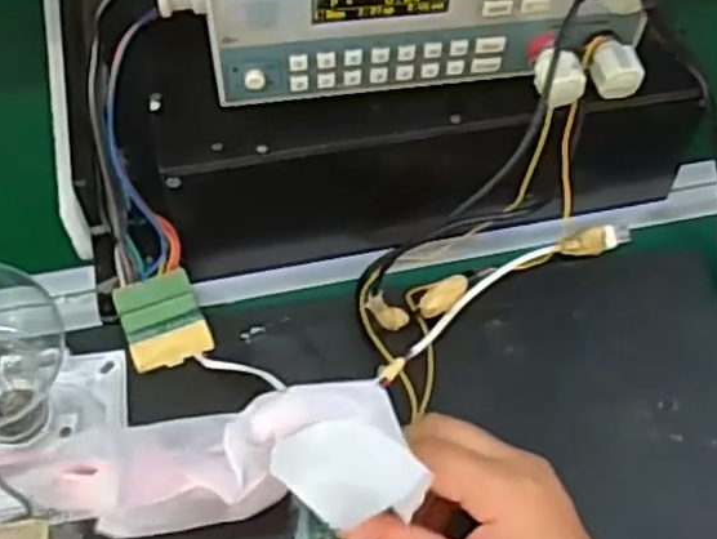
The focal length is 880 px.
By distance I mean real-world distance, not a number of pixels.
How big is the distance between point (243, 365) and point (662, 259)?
0.840 ft

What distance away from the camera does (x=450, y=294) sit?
488 mm

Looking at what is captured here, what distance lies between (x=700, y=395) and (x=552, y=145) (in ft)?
0.521

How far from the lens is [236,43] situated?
1.316 ft

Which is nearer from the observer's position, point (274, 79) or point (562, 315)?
point (274, 79)

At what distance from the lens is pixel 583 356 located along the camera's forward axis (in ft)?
1.598

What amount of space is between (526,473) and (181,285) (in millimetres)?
217

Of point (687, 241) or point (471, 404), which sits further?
point (687, 241)

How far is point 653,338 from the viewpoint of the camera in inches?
19.40

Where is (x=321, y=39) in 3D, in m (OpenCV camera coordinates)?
(-0.016, -0.106, 0.408)

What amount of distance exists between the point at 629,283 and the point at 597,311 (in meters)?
0.029

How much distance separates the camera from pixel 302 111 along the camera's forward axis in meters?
0.450

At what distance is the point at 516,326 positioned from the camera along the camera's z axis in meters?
0.495

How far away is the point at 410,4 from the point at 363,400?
7.18 inches

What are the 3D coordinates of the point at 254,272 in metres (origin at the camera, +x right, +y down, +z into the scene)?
(-0.061, 0.002, 0.532)

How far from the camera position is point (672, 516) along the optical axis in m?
0.439

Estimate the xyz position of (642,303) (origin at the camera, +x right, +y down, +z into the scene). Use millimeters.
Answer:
(167, 20, 507)

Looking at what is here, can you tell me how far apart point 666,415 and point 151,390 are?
0.899ft

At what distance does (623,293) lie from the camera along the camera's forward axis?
1.676 ft

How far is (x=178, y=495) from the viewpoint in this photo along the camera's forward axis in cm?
36.8

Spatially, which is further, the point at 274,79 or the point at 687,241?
the point at 687,241
